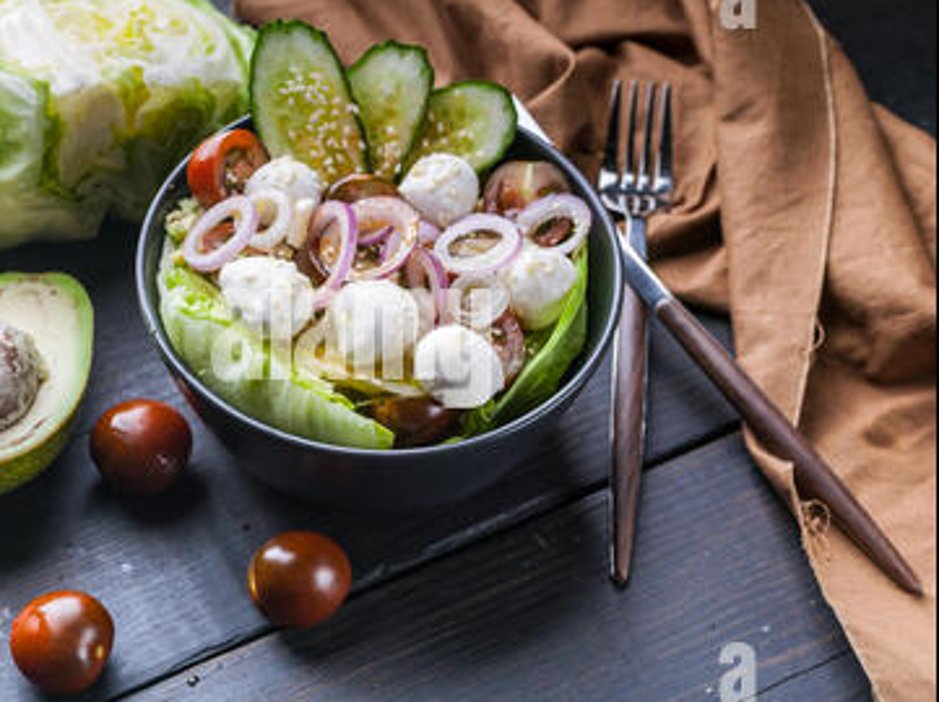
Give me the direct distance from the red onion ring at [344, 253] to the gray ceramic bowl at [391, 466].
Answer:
Roughly 3.0 inches
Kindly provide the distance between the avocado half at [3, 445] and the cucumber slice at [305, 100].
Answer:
Roughly 6.4 inches
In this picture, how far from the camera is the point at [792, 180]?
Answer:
Roughly 26.6 inches
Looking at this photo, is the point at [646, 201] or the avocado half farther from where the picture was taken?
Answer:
The point at [646, 201]
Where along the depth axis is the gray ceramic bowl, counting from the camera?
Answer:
Roughly 21.9 inches
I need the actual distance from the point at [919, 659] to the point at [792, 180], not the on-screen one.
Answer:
Roughly 7.7 inches
